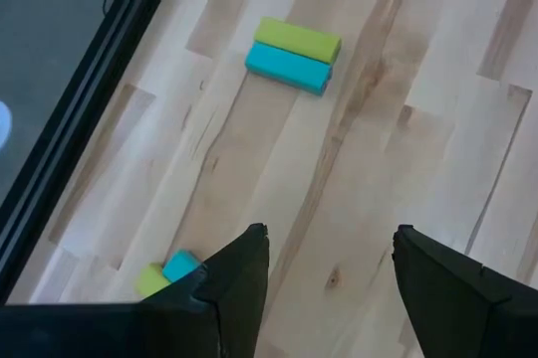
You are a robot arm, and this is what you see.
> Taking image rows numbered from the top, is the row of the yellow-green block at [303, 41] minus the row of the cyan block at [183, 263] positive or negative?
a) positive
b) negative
b
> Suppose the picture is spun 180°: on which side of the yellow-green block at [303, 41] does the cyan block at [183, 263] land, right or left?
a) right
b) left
a
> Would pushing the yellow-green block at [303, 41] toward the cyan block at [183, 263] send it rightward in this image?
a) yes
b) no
b
